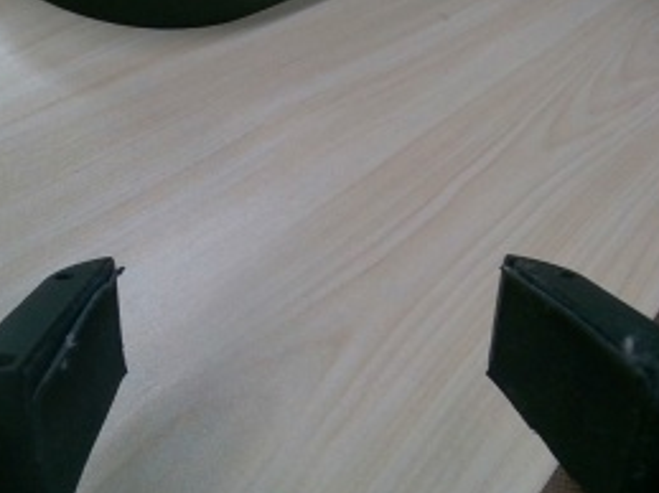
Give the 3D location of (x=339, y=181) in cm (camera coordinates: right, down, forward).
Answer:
(0.3, -2.3, 20.2)

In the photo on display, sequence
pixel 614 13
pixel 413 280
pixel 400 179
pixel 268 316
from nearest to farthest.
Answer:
pixel 268 316 → pixel 413 280 → pixel 400 179 → pixel 614 13

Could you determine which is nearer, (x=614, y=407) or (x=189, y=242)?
(x=614, y=407)

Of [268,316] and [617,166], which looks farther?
[617,166]

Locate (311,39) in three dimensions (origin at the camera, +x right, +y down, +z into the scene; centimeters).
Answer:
(-0.8, -8.8, 23.6)

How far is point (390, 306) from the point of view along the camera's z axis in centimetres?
18.2

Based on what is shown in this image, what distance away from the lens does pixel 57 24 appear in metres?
0.194

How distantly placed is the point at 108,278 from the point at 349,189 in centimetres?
12.3

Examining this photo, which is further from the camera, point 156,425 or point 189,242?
point 189,242

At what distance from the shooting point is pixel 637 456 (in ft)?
0.241

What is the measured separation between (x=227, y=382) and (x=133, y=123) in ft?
0.312

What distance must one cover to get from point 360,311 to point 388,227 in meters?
0.036

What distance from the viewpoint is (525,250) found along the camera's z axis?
214 mm

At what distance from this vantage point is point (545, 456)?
0.173 meters

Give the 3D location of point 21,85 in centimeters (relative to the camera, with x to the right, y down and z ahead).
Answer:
(-10.4, -5.5, 17.6)

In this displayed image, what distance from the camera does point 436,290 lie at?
191 mm

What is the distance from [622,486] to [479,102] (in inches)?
7.92

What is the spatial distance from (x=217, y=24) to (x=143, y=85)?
48 mm

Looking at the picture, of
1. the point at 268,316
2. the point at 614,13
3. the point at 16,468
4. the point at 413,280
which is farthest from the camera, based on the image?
the point at 614,13

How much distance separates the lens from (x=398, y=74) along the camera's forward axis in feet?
0.798

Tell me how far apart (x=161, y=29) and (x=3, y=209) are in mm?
99

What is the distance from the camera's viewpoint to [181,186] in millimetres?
177

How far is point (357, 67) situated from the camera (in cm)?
23.7
